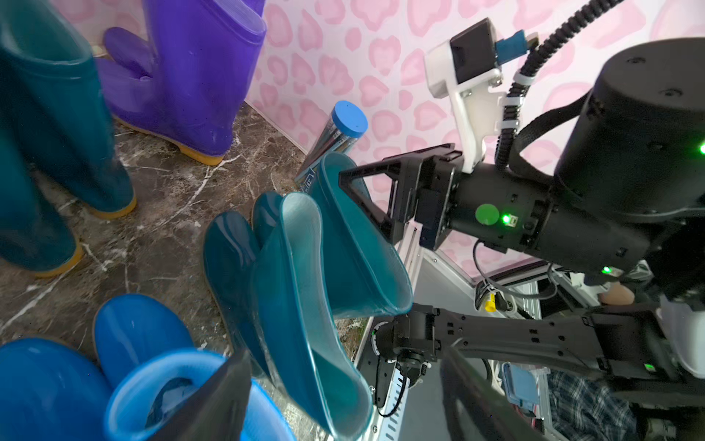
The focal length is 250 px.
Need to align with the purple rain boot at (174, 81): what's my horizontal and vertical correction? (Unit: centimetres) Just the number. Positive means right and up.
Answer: (-24.3, 9.4)
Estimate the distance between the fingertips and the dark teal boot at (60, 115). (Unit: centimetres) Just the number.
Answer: 28.5
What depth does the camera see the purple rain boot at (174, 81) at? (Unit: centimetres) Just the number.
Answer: 35.3
